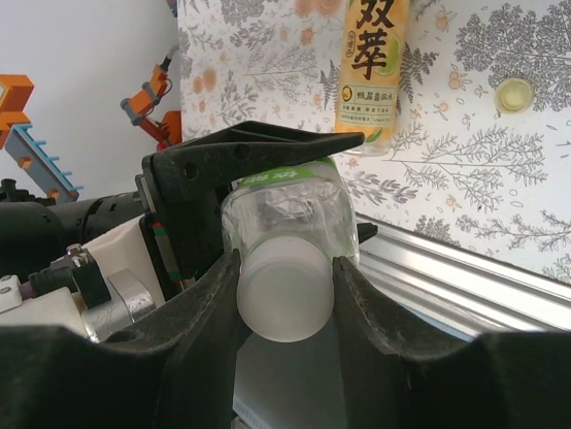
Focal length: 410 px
Judging by eye, the white cap @ (x=282, y=314) is 13.4 cm from the camera.
Seen from the camera, the point at (x=357, y=287) lies at a depth of 10.8 cm.
In camera coordinates, the point at (x=55, y=223) has a depth of 22.7 cm.
Comparing how far the point at (x=436, y=51) and the point at (x=171, y=213) are from the camera, the farther is the point at (x=436, y=51).
In the real scene, the point at (x=171, y=213) and the white cap @ (x=282, y=314) are separated by 8.3 cm, point to point.
The point at (x=399, y=236) appears at a camera distance of 47.1 cm.
Of the point at (x=84, y=123) and the point at (x=413, y=92), nearest the camera position is the point at (x=413, y=92).
